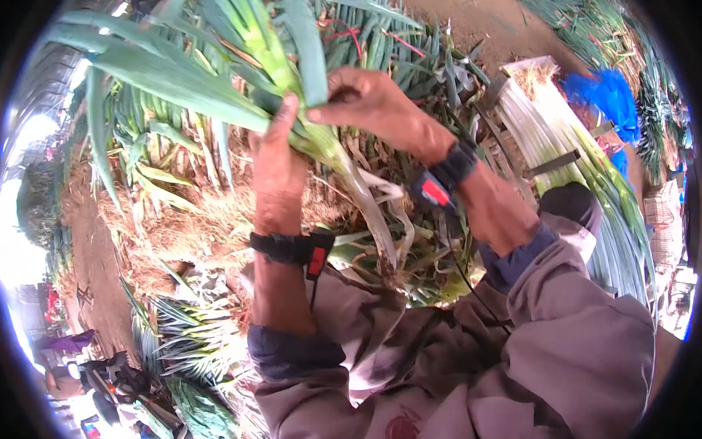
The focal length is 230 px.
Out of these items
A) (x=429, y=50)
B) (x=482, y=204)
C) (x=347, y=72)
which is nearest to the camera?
(x=347, y=72)

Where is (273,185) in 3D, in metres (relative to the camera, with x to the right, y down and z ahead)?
(-0.091, -0.040, 0.260)

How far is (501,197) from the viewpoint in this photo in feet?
0.786

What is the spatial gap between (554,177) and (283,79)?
2.178 ft

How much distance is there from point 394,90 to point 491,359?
419 mm

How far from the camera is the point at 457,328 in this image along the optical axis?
1.213ft

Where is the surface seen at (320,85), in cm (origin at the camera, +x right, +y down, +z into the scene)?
(-3.4, -14.6, 22.2)

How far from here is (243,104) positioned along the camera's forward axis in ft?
0.705

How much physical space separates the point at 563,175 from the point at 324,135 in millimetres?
601

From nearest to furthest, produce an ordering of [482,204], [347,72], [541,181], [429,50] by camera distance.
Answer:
[347,72]
[482,204]
[541,181]
[429,50]

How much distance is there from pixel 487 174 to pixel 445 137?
69 mm

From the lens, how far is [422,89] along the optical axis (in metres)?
0.691

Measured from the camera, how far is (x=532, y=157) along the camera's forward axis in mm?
502

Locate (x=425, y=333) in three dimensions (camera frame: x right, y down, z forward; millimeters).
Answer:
(140, 216, 384)

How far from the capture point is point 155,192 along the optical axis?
471 mm

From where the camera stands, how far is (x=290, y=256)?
0.922ft

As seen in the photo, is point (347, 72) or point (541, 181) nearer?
point (347, 72)

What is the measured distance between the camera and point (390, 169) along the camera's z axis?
67.5cm

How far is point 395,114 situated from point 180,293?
1.095 metres

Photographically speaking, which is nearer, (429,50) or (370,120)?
(370,120)

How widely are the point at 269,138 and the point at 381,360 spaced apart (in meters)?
0.404

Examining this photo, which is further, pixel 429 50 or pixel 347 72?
pixel 429 50

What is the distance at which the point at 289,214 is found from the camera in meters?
0.284
